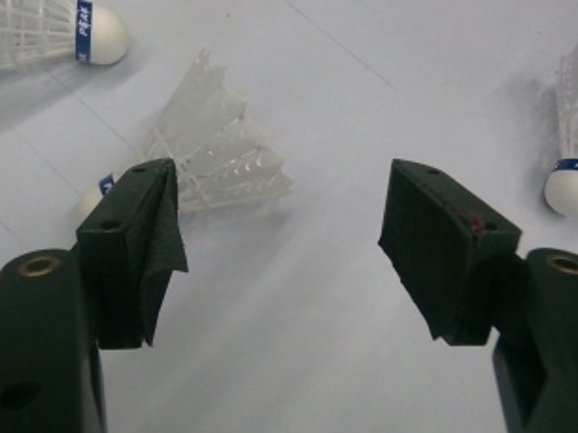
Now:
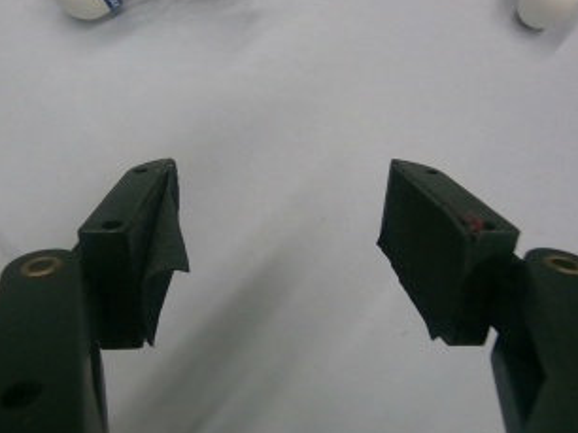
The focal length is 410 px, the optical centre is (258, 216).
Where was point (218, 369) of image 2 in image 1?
out of view
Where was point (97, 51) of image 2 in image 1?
hidden
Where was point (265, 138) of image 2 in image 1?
[296, 368]
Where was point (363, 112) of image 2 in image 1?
[392, 328]
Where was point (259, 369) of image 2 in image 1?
out of view
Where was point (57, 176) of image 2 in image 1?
hidden
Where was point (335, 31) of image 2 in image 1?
[363, 231]
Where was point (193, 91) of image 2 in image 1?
[223, 316]
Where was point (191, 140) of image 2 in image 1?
[223, 375]
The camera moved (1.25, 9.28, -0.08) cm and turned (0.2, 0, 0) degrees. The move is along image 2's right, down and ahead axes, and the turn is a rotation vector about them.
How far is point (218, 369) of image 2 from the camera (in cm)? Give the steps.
Match in image 1: out of view, so can't triangulate
Estimated depth ≈ 13.5 cm
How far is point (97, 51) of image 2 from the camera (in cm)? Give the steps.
Match in image 1: hidden, so can't triangulate
Estimated depth ≈ 16.9 cm
